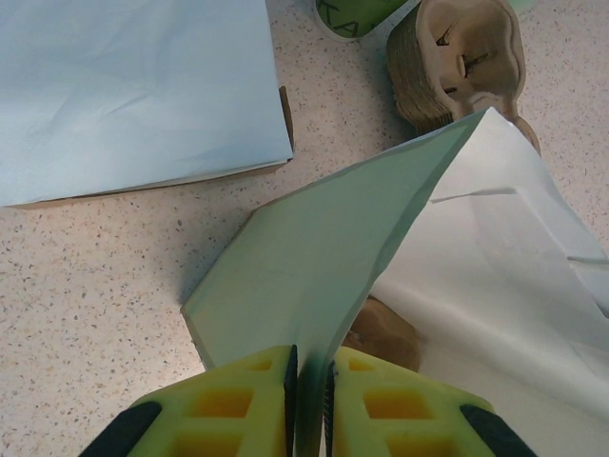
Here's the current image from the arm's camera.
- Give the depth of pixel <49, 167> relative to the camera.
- 240 millimeters
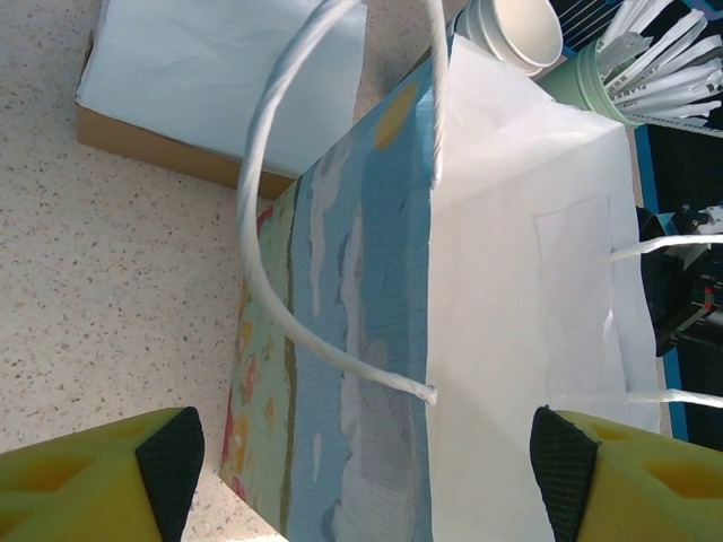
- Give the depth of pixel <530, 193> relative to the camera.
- 256 millimeters
